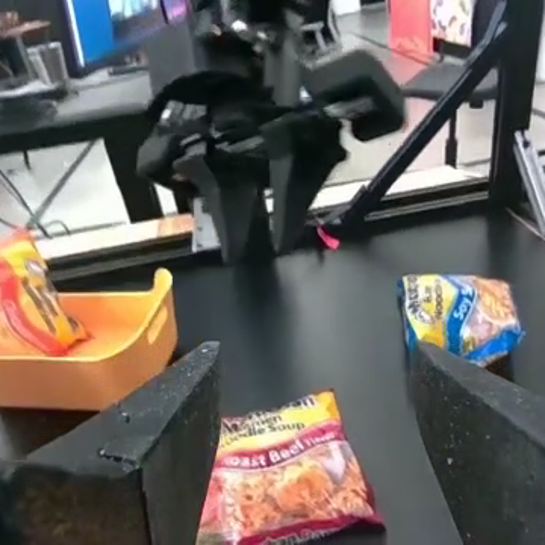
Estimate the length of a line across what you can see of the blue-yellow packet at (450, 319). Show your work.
Actual size ≈ 9.5 cm
Edge pixels: (405, 318), (518, 322)
Apparent size = √((518 - 405)² + (322 - 318)²) = 113 px
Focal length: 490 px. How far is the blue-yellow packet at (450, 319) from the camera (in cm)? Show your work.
Distance from the camera = focal length · actual size / apparent size = 490 · 9.5 / 113 = 41.2 cm
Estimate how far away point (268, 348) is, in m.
0.499
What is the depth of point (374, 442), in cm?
38.5
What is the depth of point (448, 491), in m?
0.088
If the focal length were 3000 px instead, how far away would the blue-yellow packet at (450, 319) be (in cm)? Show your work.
Distance from the camera = focal length · actual size / apparent size = 3000 · 9.5 / 113 = 252.2 cm
